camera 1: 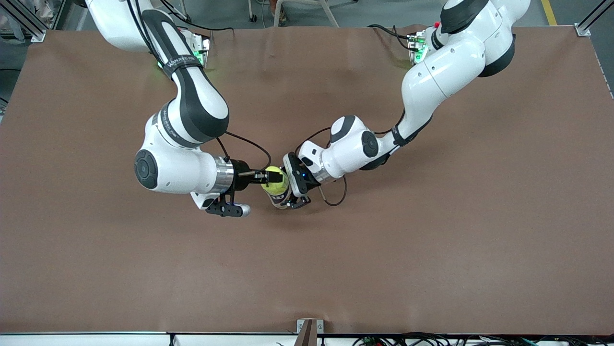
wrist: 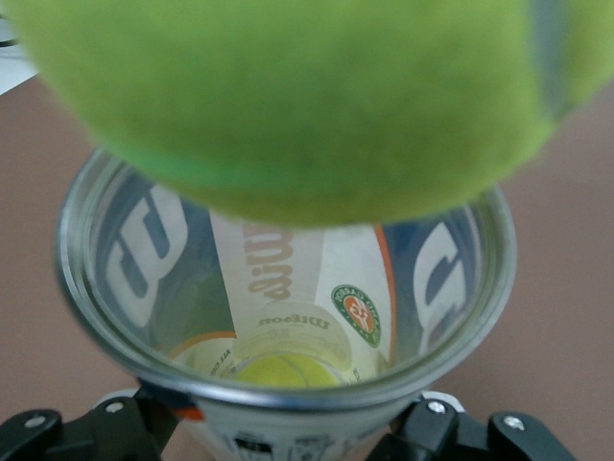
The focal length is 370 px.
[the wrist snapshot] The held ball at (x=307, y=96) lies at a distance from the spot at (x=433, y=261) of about 14 centimeters.
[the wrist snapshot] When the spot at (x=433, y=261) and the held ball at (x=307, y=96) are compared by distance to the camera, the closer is the held ball at (x=307, y=96).
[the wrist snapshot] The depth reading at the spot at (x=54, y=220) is 31 centimeters.
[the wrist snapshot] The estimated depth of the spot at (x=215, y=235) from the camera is 18 centimeters.
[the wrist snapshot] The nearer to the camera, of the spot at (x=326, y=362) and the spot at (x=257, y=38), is the spot at (x=257, y=38).
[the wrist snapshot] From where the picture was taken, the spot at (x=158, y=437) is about 12 centimeters away.
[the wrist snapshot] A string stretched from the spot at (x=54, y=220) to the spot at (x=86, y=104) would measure 26 centimeters.
